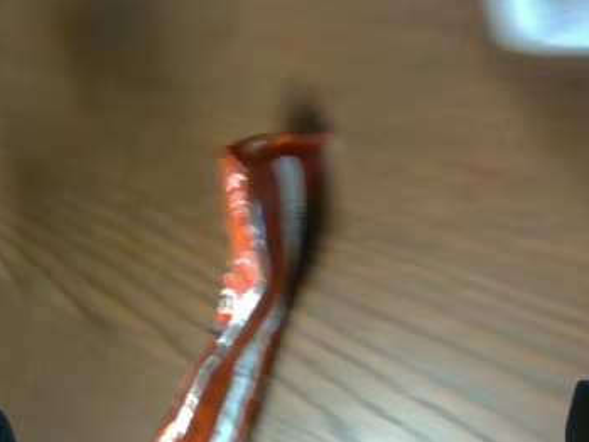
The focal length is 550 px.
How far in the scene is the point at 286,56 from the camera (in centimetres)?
27.0

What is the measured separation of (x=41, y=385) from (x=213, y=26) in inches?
9.68

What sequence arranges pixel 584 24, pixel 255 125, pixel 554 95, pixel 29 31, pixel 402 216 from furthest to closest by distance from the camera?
pixel 29 31 → pixel 255 125 → pixel 402 216 → pixel 554 95 → pixel 584 24

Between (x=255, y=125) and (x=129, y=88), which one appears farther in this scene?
(x=129, y=88)

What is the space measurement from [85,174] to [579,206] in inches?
10.56

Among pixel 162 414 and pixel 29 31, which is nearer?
pixel 162 414

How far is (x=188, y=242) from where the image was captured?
0.292 meters

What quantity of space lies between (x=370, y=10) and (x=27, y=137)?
243 mm

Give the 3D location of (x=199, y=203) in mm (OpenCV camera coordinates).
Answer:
(-50, -9, 290)

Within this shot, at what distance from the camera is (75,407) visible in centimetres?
32.6

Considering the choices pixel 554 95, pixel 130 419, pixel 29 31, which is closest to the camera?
pixel 554 95

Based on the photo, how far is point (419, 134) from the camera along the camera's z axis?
237mm

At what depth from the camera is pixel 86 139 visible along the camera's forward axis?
0.335m

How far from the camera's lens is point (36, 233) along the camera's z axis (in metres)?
0.353

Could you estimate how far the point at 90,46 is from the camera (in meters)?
0.338

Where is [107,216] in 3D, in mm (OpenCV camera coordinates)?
(-112, -2, 322)

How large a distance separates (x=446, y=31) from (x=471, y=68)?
0.020 metres

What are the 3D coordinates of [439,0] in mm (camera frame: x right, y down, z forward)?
(61, -93, 236)

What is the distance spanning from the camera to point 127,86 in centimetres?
32.0

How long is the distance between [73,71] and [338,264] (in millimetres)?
218

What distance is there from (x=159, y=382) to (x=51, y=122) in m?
0.183

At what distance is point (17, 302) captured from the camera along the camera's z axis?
1.173ft
